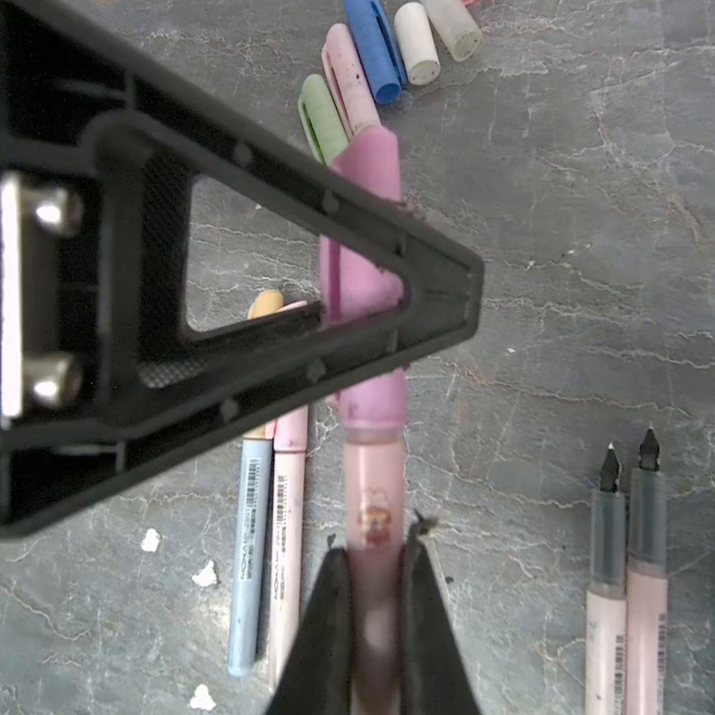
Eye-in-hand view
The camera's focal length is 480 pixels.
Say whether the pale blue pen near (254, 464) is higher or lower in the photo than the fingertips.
Higher
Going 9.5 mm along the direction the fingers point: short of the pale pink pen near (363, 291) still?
Yes
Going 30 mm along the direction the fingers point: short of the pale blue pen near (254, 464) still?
Yes
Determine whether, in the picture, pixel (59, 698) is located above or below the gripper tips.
Below
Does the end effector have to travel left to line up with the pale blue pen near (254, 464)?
Yes
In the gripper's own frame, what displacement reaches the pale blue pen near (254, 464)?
46 mm left, 49 mm down and 83 mm forward
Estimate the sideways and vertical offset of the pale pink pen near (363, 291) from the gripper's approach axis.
1 mm left and 50 mm up
